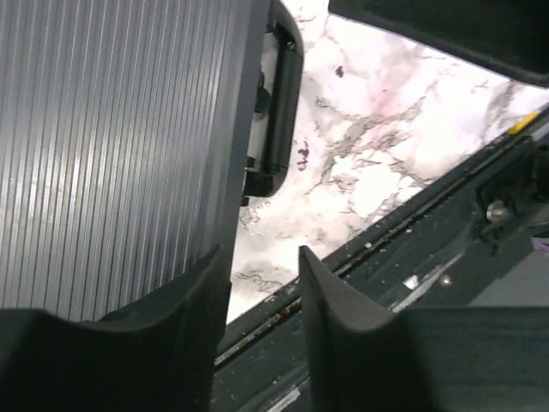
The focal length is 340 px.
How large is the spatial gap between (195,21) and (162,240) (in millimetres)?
104

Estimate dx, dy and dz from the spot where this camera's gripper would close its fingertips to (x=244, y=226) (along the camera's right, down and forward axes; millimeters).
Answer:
(-21, -6, 129)

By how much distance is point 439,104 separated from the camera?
13.42 inches

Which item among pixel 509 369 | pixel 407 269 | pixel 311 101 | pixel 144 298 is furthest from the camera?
pixel 407 269

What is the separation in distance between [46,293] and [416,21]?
18.1 centimetres

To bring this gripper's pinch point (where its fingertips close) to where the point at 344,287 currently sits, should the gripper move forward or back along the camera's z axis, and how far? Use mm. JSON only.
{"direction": "back", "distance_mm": 52}

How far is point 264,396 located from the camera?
0.979 ft

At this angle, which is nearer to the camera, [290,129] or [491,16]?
[491,16]

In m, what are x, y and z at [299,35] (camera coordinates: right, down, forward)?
(0.018, -0.138, 0.264)

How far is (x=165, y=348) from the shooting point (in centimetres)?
6.8

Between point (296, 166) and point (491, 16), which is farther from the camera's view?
point (296, 166)

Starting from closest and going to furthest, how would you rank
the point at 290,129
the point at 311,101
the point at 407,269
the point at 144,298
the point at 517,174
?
the point at 144,298
the point at 290,129
the point at 311,101
the point at 407,269
the point at 517,174

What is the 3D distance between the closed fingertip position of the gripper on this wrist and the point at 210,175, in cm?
4.6

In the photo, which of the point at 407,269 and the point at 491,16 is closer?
the point at 491,16

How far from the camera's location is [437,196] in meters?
0.35

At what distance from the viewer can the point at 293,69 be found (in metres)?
0.26

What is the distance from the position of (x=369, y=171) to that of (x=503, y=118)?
0.624ft

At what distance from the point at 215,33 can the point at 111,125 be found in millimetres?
65

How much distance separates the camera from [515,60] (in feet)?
0.34

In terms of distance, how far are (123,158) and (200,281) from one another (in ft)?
0.27

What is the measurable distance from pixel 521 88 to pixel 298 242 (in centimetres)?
32.4

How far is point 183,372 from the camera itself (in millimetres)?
80

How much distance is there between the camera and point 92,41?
0.467 ft

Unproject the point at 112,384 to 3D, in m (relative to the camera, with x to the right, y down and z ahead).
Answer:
(-0.026, 0.028, 0.053)

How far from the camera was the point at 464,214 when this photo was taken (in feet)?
1.20

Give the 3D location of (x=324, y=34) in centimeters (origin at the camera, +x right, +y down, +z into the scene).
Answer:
(4.1, -15.1, 28.9)

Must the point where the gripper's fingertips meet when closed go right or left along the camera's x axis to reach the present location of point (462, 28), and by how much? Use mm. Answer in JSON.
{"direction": "right", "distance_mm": 67}
